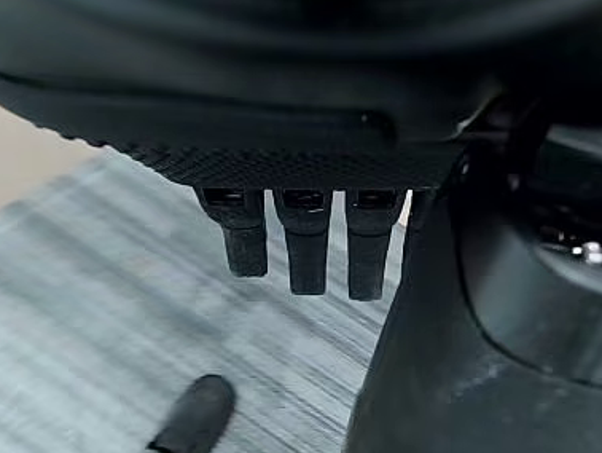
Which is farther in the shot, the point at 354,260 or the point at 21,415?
the point at 21,415

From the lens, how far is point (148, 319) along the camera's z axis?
1.936 feet

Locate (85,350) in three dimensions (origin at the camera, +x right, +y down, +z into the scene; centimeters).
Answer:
(-24.7, 14.4, 57.4)

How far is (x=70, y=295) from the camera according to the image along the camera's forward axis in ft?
1.958

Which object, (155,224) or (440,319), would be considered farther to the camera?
(155,224)

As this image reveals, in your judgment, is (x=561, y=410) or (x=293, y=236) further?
(x=293, y=236)

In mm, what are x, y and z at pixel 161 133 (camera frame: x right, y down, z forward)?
(-18, -12, 67)

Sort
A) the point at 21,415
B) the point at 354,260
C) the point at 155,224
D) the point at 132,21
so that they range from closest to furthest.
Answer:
the point at 132,21, the point at 354,260, the point at 21,415, the point at 155,224

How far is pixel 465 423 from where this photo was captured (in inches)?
2.30

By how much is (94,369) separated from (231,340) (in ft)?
0.505

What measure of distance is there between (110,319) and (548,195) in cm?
60.1

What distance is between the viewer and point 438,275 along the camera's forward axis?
6.0 cm

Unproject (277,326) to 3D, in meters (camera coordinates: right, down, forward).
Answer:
(-0.028, 0.123, 0.593)

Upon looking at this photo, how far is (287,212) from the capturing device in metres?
0.148

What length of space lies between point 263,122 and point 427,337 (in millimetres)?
34

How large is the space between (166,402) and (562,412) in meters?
0.563

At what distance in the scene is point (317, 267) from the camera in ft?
0.600

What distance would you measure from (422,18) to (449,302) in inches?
1.24

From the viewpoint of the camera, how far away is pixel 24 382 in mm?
558

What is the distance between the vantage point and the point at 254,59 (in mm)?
53

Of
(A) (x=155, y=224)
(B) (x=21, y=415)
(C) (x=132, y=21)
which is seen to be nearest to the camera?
(C) (x=132, y=21)

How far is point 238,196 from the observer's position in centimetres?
12.4

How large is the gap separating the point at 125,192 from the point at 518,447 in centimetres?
64.8
